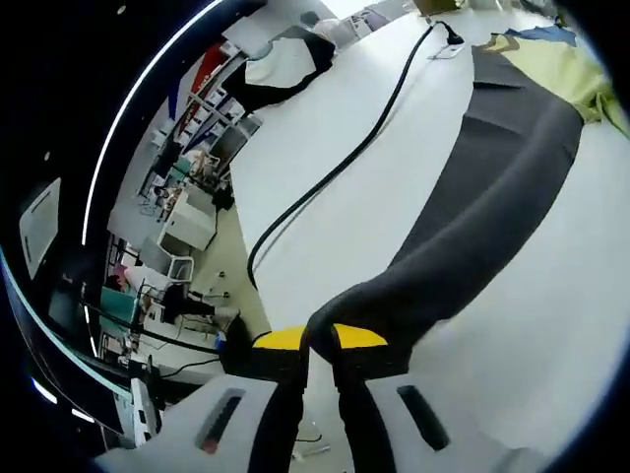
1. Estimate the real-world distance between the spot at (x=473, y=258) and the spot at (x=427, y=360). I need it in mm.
around 66 mm
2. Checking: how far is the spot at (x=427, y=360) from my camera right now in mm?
around 92 mm
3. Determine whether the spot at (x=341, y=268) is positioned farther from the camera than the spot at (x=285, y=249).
no
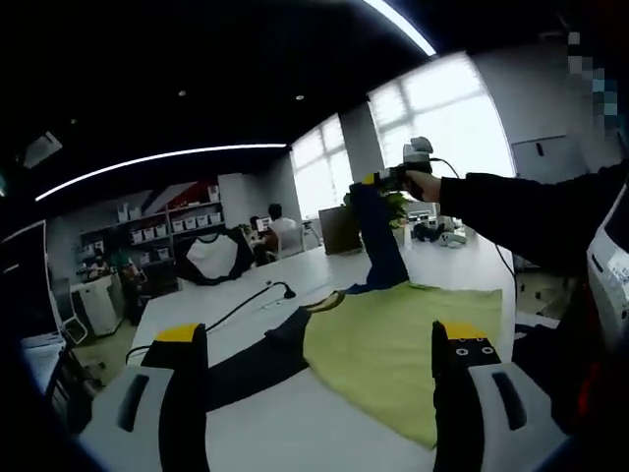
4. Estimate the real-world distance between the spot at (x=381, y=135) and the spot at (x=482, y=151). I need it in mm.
around 1454 mm
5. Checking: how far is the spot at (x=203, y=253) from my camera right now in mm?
around 1035 mm
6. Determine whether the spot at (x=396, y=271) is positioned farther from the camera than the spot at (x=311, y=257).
no
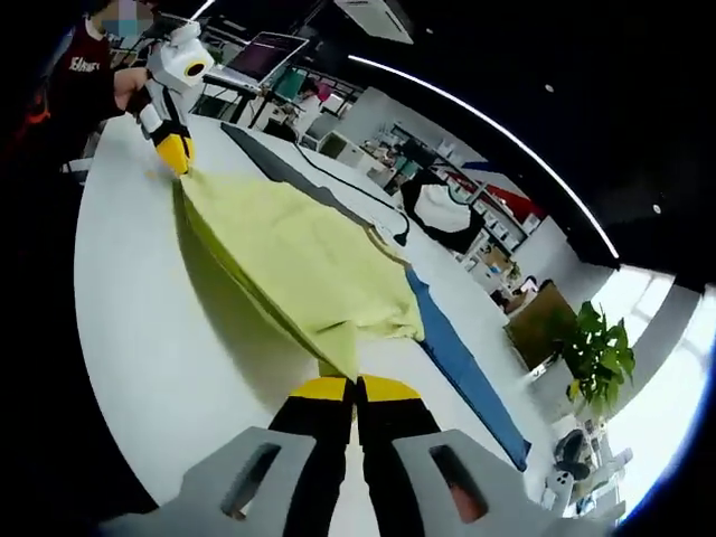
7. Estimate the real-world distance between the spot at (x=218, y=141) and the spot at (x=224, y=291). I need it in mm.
around 385 mm
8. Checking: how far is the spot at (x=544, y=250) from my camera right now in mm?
around 3809 mm
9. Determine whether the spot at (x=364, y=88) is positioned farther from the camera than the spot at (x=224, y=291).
yes
